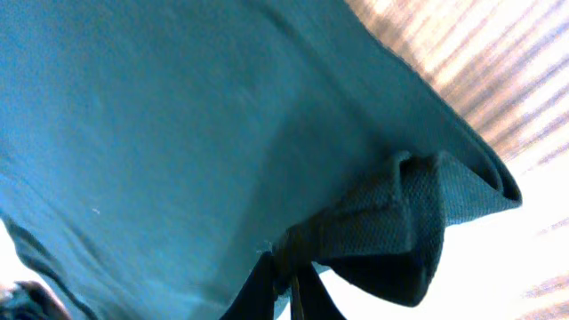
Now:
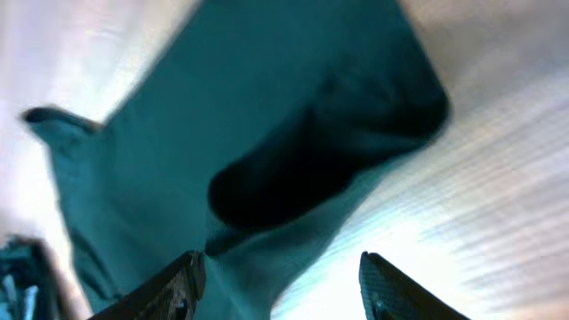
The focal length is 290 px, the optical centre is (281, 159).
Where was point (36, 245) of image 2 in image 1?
[34, 291]
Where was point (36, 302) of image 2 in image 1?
out of view
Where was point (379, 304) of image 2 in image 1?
on the gripper
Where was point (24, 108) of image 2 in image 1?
out of view
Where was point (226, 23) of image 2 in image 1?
out of view
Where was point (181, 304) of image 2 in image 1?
on the gripper
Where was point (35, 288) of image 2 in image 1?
out of view
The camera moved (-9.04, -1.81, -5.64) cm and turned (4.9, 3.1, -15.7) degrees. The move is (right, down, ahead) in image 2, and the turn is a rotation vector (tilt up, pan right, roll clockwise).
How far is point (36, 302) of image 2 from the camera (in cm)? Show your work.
In image 1: out of view, so can't triangulate
Depth ≈ 55.9 cm
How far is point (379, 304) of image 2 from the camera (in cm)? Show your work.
In image 1: it moves with the camera, so can't triangulate
Depth ≈ 8.0 cm
